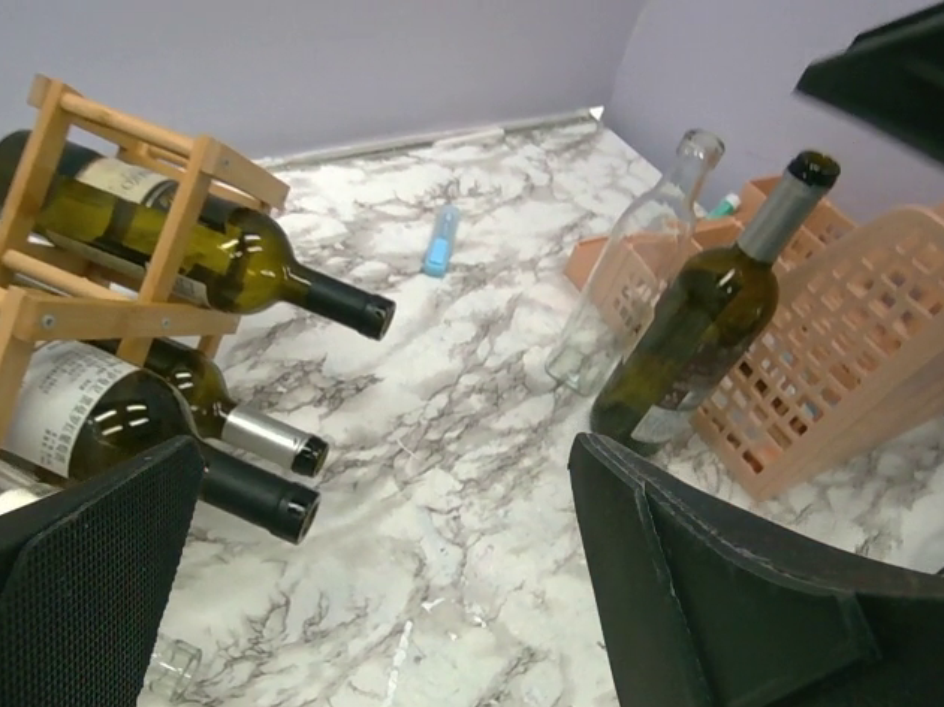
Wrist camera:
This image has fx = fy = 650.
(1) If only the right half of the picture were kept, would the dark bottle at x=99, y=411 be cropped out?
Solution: Yes
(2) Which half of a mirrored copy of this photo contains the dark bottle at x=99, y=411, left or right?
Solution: Right
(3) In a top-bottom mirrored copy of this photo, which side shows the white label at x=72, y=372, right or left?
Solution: Left
